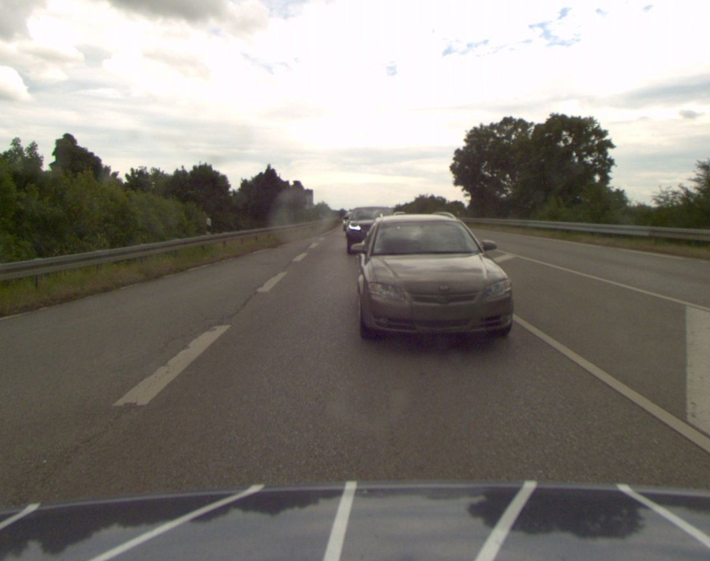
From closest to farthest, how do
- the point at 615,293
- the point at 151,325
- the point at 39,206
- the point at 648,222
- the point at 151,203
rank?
1. the point at 151,325
2. the point at 615,293
3. the point at 648,222
4. the point at 39,206
5. the point at 151,203

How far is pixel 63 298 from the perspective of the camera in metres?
10.3

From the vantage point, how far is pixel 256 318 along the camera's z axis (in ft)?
27.6

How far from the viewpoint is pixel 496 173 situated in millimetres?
45388

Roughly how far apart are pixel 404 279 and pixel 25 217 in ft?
73.5

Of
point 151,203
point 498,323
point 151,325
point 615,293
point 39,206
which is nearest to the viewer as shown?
point 498,323

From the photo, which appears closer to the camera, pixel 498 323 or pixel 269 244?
pixel 498 323

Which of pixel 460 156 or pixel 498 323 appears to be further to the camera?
pixel 460 156

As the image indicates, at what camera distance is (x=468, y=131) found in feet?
160

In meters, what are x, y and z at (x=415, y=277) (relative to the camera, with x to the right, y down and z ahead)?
(0.69, -0.06, 6.06)

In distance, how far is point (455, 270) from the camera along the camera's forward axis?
5967 millimetres

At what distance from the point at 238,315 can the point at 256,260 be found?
9300 millimetres

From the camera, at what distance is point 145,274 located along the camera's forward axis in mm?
13316

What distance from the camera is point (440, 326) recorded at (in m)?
5.67

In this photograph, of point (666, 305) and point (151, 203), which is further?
point (151, 203)

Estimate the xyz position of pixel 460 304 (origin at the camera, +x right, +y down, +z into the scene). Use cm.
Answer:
(114, 24, 581)

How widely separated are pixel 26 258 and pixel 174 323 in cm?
1817

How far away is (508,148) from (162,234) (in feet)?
95.8

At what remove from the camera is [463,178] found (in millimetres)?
48206

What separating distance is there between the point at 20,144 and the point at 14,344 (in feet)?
69.6

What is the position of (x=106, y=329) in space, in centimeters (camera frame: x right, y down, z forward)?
(-368, 69, 796)

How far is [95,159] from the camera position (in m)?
35.5

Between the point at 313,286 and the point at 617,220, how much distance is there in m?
17.0
